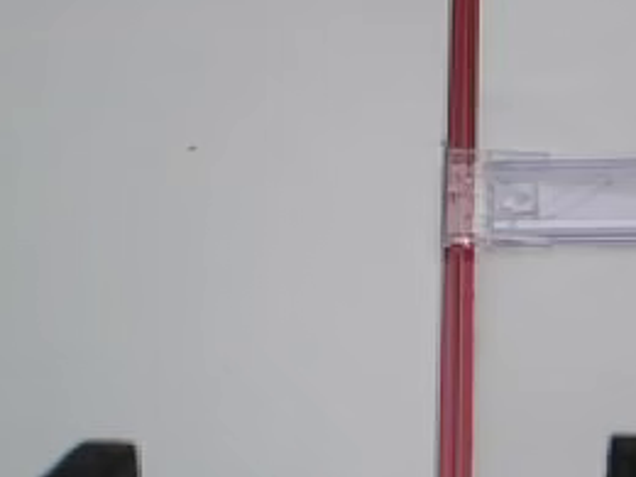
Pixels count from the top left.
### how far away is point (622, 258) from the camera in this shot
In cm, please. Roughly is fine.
38cm

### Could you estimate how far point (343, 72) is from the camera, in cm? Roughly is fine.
44cm

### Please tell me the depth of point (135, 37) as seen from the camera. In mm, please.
459mm

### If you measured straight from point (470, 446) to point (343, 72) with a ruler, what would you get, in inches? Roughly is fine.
6in

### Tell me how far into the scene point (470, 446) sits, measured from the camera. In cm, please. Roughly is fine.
35cm

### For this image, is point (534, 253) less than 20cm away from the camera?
no

